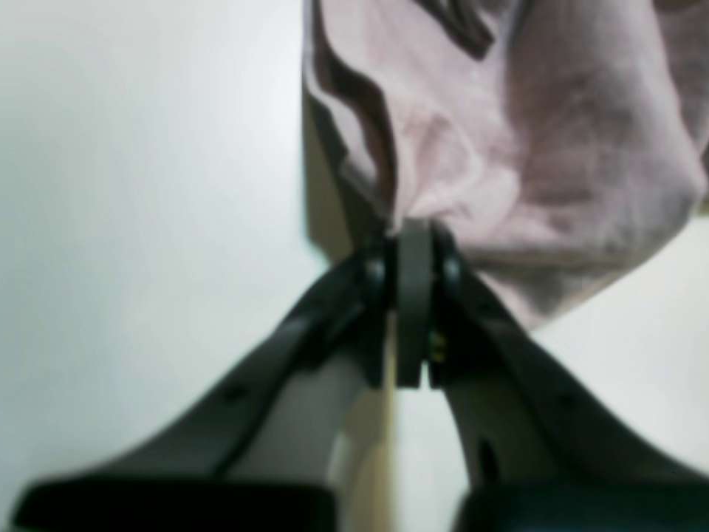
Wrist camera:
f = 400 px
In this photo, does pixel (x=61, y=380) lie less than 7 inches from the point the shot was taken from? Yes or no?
Yes
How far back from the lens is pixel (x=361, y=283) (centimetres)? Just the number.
9.6
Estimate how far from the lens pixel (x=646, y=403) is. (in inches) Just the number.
6.6
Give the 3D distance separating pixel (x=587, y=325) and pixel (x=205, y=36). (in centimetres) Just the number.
17.9
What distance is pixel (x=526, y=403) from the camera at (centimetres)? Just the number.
6.0
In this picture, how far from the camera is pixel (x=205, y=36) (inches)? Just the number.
5.2
